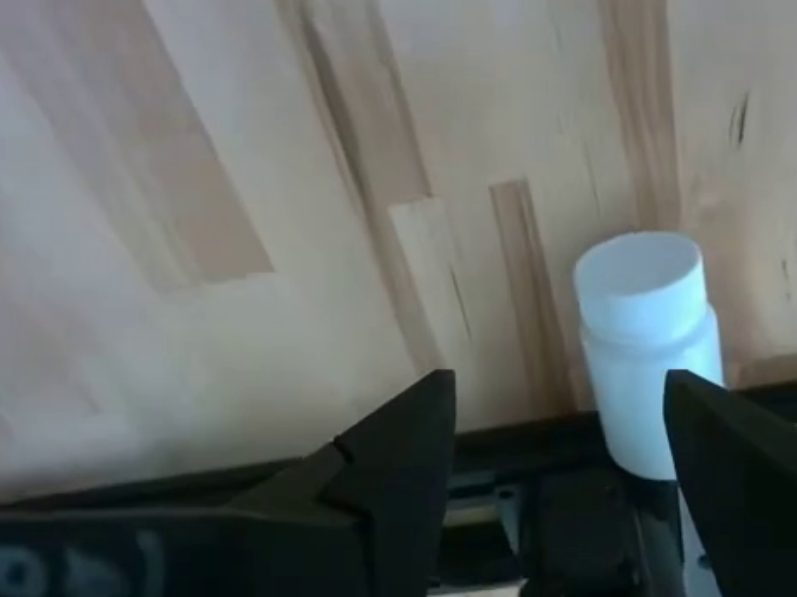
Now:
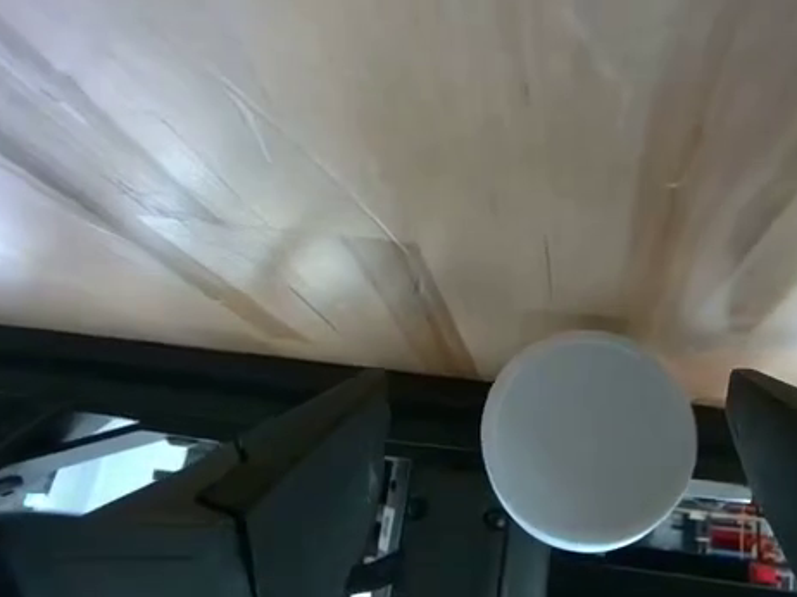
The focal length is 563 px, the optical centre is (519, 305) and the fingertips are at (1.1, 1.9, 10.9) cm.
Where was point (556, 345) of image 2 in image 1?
[597, 249]
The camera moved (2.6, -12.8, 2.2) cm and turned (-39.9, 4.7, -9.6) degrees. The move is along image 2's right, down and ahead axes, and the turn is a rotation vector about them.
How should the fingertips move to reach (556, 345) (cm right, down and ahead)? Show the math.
In image 1: (597, 249)
Lens distortion: small
Corrected for the turn = (597, 249) rotated by (39.9, -4.7, 9.6) degrees = (625, -244)
Parallax in y = -244 - 345 = -589 px
Pixels from centre = -244 - 305 = -549 px
Depth = (focal length × move down - pixels from centre × move ahead) / parallax = (563 × (-12.8) - (-549) × 2.2) / (-589) = (-7206.4 - (-1207.8)) / (-589) = -5998.6 / (-589) = 10.2 cm
Right of the camera = (x - centre x) × depth / focal length = (556 - 519) × 10.2 / 563 = 0.7 cm
Down from the camera = (y - centre y) × depth / focal length = (345 - 305) × 10.2 / 563 = 0.7 cm
Offset = (right, down, depth) - fingertips = (0.7, 0.7, 10.2) - (1.1, 1.9, 10.9) = (-0.4, -1.2, -0.7) cm
Is that point where the fingertips would close? maybe
